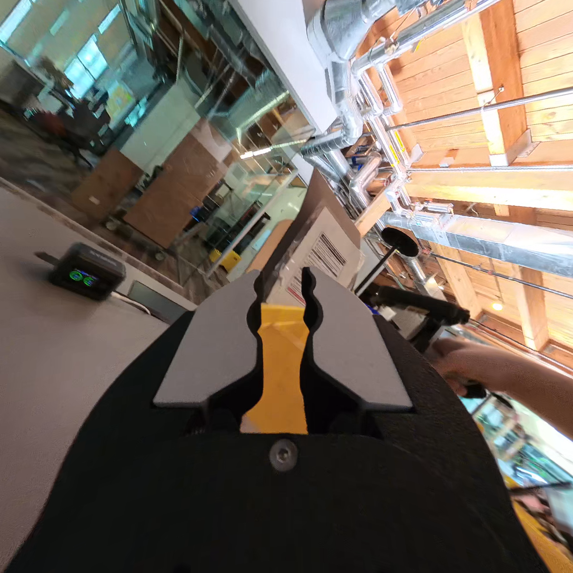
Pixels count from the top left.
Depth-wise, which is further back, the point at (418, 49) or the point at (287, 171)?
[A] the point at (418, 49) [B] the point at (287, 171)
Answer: B
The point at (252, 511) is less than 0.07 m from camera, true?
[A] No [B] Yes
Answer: B
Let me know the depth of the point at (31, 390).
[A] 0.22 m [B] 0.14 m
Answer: A
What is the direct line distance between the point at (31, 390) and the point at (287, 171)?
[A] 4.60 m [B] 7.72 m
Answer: A
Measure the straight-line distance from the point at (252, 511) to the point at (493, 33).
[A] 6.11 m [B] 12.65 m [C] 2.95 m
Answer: C
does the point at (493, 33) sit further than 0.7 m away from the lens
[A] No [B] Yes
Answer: B
